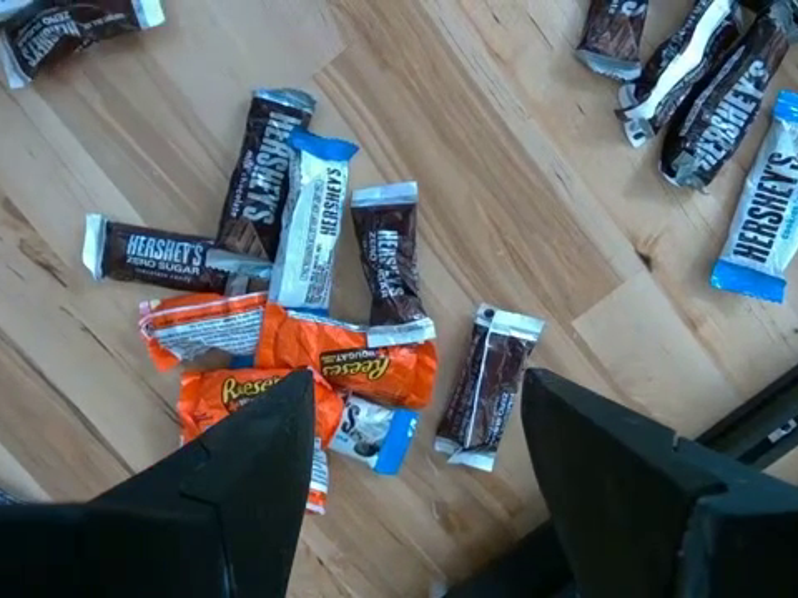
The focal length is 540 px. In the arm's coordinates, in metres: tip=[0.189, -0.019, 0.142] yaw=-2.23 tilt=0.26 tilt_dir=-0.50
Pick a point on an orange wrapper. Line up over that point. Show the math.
Orange wrapper: at (386, 372)
Going straight down, the gripper lands at: (412, 309)
Error right in the picture ≈ -0.012 m
Error up in the picture ≈ -0.029 m
Picture right, in the arm's axes = (cos(yaw), sin(yaw)) = (cos(-2.23), sin(-2.23)) = (-0.612, -0.790)
Picture up, in the arm's axes = (-sin(yaw), cos(yaw)) = (0.790, -0.612)
Move = error right × picture right + error up × picture up = -0.012 × (-0.612, -0.790) + (-0.029) × (0.790, -0.612) = (-0.016, 0.027) m
New position = tip + move = (0.189, -0.019) + (-0.016, 0.027) = (0.173, 0.008) m
Distance to move = √((-0.016)² + 0.027²) = 0.031 m
Lined up to begin with (within 0.02 m)? 0.031 ≥ 0.02, so no
